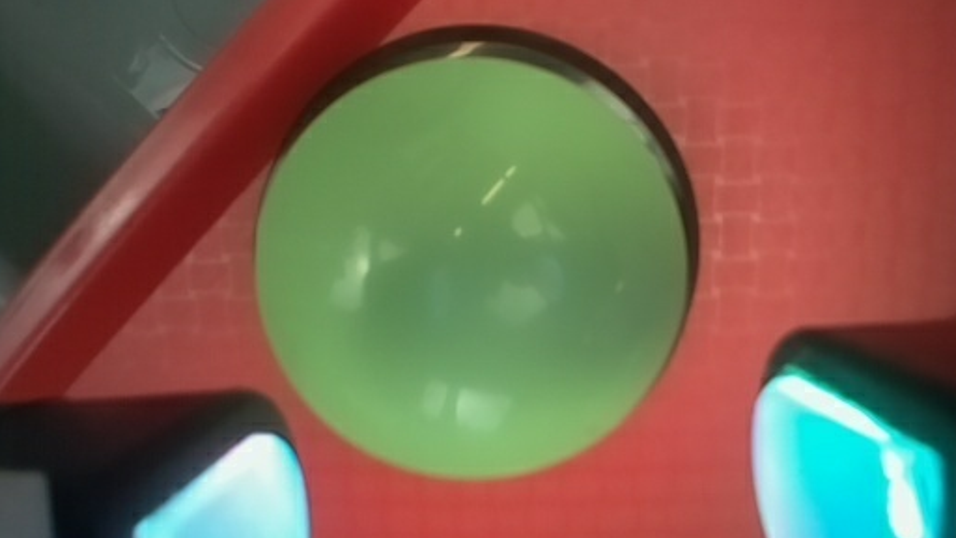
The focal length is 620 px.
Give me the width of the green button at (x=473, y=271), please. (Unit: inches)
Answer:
2.8
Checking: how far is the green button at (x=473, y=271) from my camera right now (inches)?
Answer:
3.8
